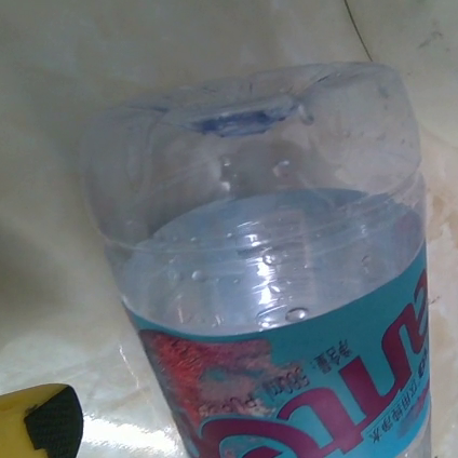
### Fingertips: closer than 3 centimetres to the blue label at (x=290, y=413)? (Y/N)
Y

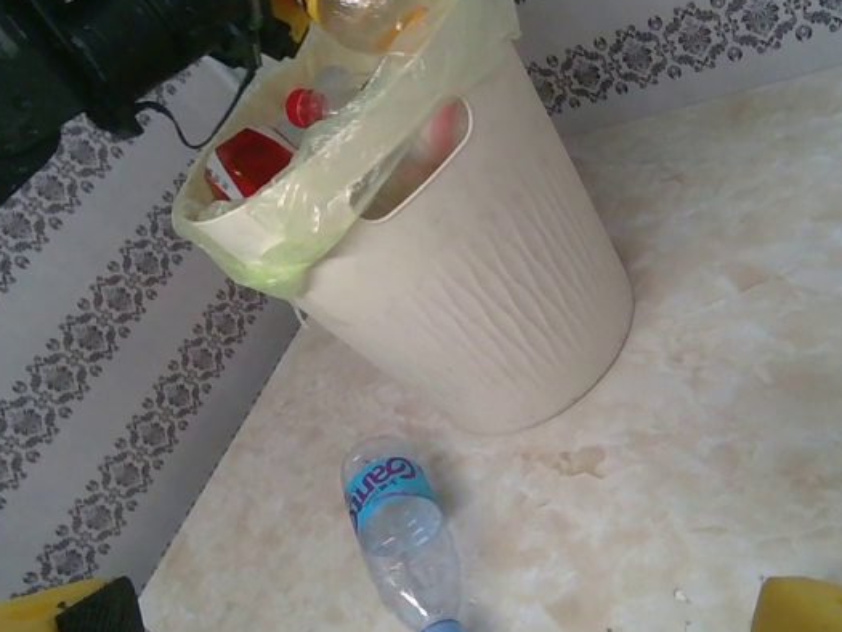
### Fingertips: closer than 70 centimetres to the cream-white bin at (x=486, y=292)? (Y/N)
Y

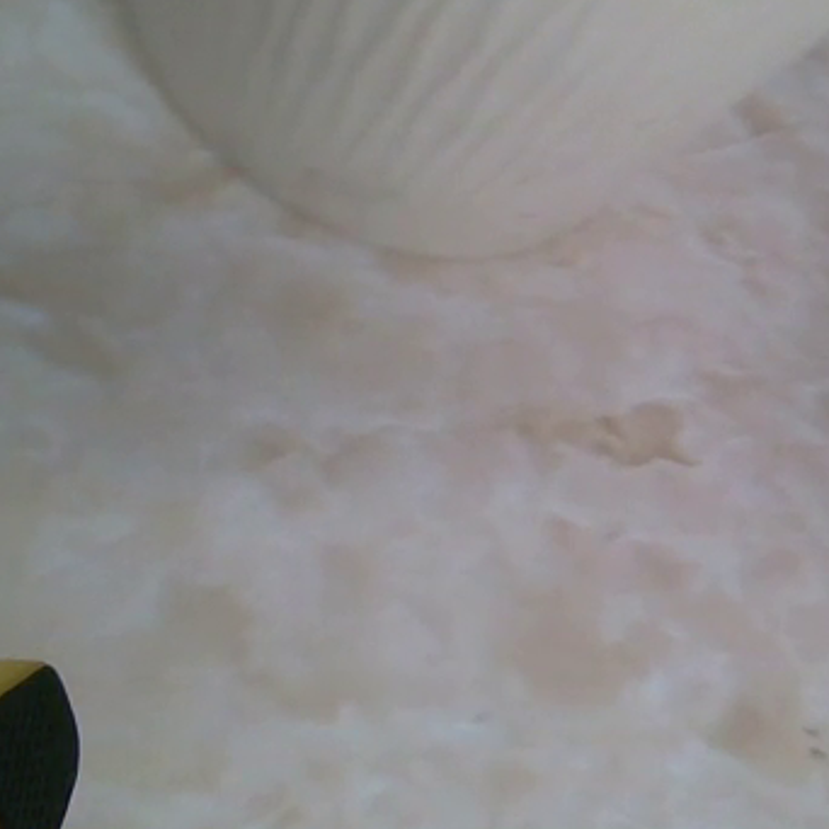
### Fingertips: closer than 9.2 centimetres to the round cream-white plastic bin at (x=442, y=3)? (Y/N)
N

